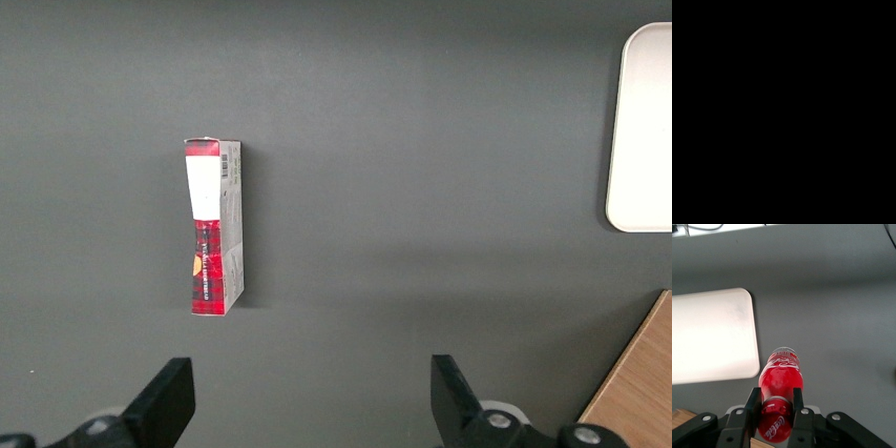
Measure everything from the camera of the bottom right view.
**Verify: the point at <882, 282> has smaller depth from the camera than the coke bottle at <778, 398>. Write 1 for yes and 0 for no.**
0

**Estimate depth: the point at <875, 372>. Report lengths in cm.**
53.1 centimeters, roughly.

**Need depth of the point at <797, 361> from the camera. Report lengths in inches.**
Maybe 10.1 inches.

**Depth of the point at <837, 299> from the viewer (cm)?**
Roughly 52.3 centimeters.

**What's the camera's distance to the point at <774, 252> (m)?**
Maybe 0.523 meters.

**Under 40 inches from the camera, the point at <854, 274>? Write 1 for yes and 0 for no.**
1

